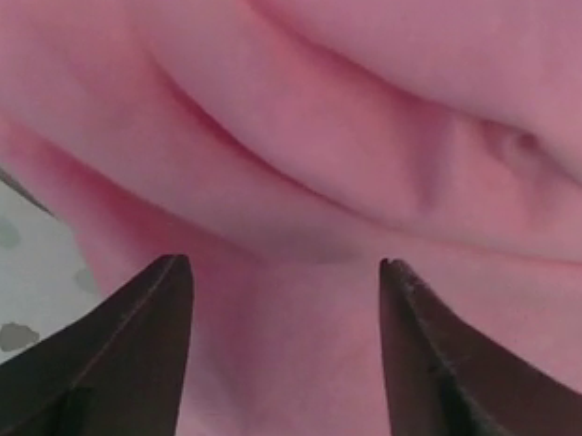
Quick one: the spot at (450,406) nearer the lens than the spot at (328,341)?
yes
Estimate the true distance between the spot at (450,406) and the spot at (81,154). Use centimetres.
11.4 cm
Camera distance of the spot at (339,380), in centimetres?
19.2 cm
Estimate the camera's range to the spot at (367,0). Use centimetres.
15.9 cm
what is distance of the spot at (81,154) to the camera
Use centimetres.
16.6 cm
